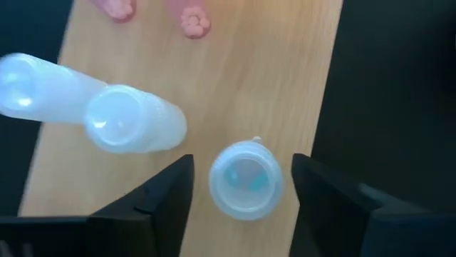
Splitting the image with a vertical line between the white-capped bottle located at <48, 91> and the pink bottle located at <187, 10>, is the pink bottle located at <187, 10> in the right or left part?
Right.
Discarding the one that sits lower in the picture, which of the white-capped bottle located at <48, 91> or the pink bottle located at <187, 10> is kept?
The pink bottle.
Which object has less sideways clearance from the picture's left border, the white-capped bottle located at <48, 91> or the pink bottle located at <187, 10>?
The white-capped bottle.
